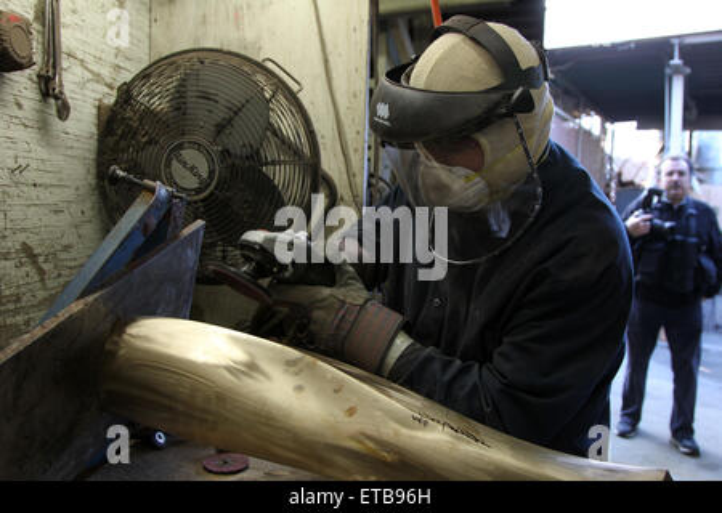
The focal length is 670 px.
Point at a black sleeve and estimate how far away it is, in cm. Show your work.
Pixel: (538, 353)
Endpoints: (451, 407), (631, 292)
Span in the image = sqrt((631 - 451)^2 + (407 - 292)^2) = 214 px
Physical span ≈ 37.7 cm
Depth = focal length * physical span / span in the image = 670 * 37.7 / 214 = 118.0 cm
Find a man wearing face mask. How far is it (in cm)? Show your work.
Pixel: (493, 250)
Endpoints: (451, 20), (519, 436)
Span in the image = sqrt((519 - 451)^2 + (436 - 20)^2) = 422 px
Physical span ≈ 77.1 cm
Depth = focal length * physical span / span in the image = 670 * 77.1 / 422 = 122.4 cm
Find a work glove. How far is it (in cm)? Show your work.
Pixel: (337, 319)
Endpoints: (270, 290), (392, 340)
Span in the image = sqrt((392 - 270)^2 + (340 - 290)^2) = 132 px
Physical span ≈ 26.1 cm
Depth = focal length * physical span / span in the image = 670 * 26.1 / 132 = 132.5 cm
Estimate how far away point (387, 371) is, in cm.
128.8
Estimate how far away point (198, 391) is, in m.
0.982
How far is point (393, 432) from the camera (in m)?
0.988
